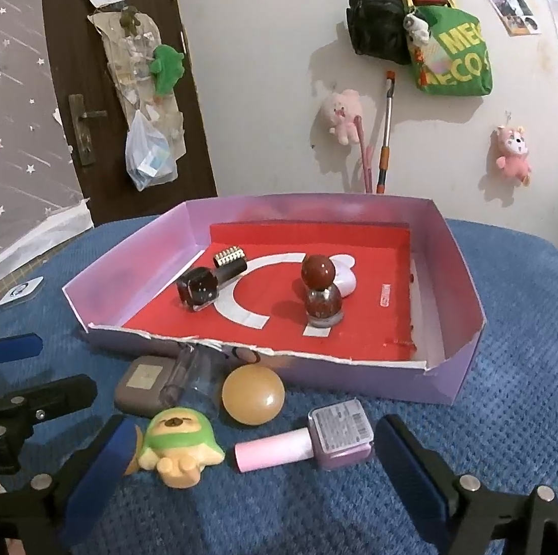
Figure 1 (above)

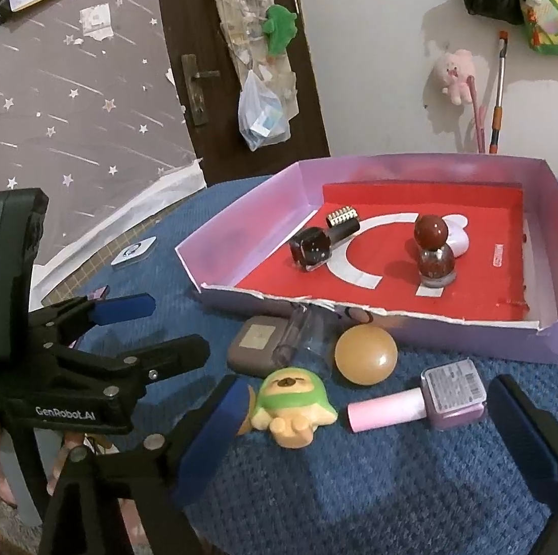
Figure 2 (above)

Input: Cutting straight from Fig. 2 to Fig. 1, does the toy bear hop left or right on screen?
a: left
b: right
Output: a
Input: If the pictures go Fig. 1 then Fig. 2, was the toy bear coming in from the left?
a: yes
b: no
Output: a
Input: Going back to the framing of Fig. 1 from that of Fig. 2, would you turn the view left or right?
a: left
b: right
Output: b
